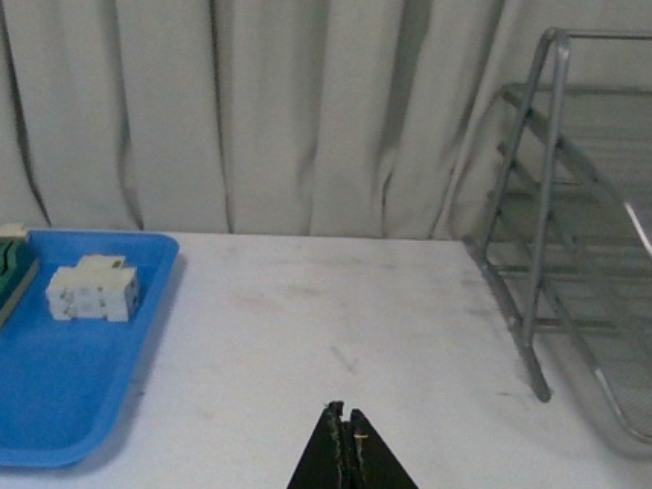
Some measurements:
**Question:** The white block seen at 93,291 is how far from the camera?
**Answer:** 21.2 inches

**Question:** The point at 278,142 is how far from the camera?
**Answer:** 25.8 inches

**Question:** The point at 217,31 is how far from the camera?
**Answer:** 23.6 inches

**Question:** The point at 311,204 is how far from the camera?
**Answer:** 27.7 inches

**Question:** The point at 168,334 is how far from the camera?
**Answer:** 21.5 inches

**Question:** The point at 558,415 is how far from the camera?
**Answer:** 19.1 inches

